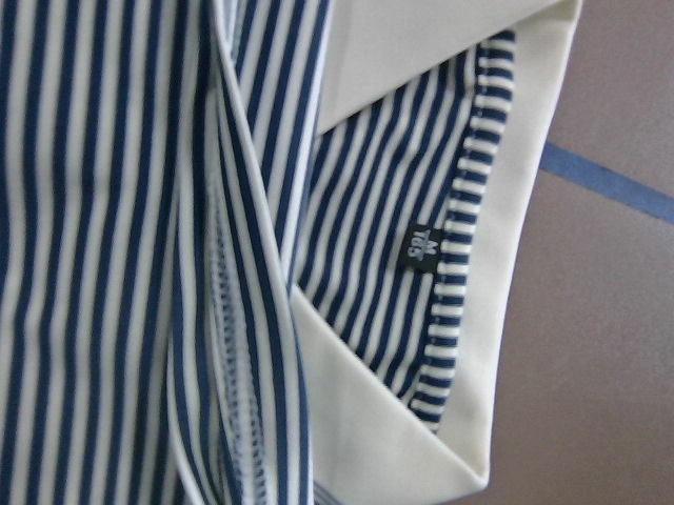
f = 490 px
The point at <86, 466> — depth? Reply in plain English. The point at <86, 466> sits 13.9 centimetres from the camera.
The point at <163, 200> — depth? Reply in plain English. The point at <163, 200> sits 13.9 centimetres from the camera.
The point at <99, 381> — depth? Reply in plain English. The point at <99, 381> sits 13.7 centimetres from the camera.
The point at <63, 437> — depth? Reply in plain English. The point at <63, 437> sits 13.6 centimetres from the camera.
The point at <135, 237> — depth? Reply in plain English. The point at <135, 237> sits 13.6 centimetres from the camera.
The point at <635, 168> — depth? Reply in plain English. The point at <635, 168> sits 19.1 centimetres from the camera.
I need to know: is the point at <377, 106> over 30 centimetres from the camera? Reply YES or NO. NO
